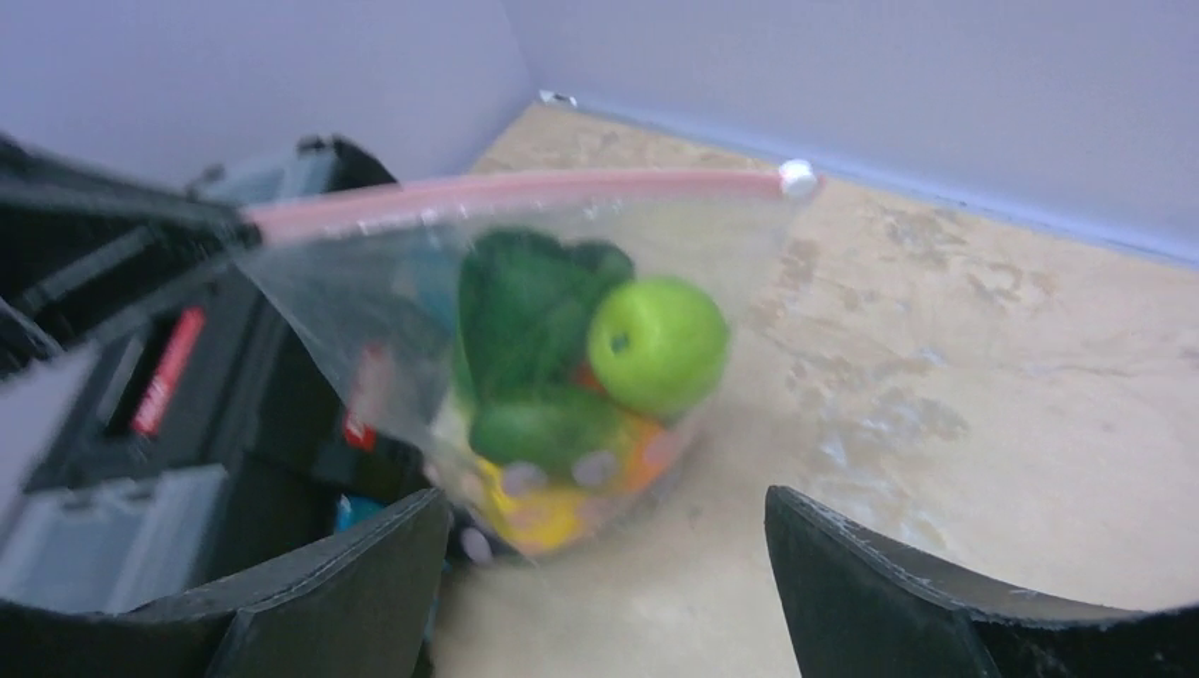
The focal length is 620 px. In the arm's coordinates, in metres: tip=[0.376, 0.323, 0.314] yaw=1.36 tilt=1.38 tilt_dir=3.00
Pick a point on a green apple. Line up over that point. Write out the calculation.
Green apple: at (659, 332)
Going straight down, the gripper lands at: (759, 676)
Gap right in the picture ≈ -0.007 m
Gap up in the picture ≈ 0.133 m
Picture right, in the arm's axes = (cos(yaw), sin(yaw)) = (cos(1.36), sin(1.36)) = (0.209, 0.978)
Picture up, in the arm's axes = (-sin(yaw), cos(yaw)) = (-0.978, 0.209)
Move = gap right · picture right + gap up · picture up = -0.007 · (0.209, 0.978) + 0.133 · (-0.978, 0.209) = (-0.132, 0.021) m
New position = tip + move = (0.376, 0.323) + (-0.132, 0.021) = (0.244, 0.344) m
Length of the move = √((-0.132)² + 0.021²) = 0.134 m
Lined up already (within 0.02 m)? 0.134 ≥ 0.02, so no
